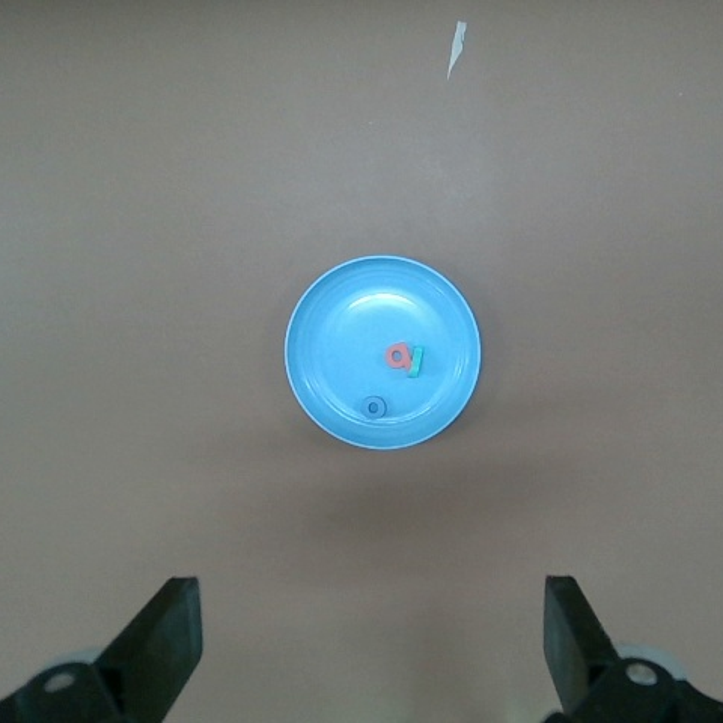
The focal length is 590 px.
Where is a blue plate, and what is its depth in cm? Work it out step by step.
Position in the image: (381, 335)
Edges: (285, 352), (479, 352)
Apparent size = 479 - 285 = 194 px
Real size ≈ 19.7 cm
Depth = focal length × real size / apparent size = 590 × 19.7 / 194 = 59.9 cm
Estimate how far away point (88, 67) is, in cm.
56.9
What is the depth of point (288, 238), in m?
0.596
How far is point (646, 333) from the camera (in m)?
0.611
